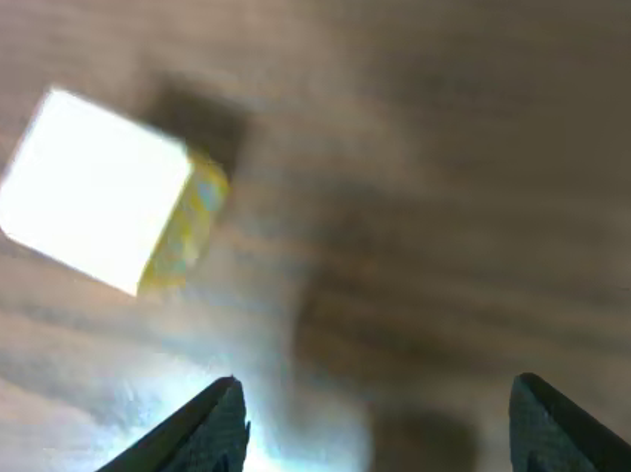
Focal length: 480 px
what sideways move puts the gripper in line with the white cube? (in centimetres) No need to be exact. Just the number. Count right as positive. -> -6
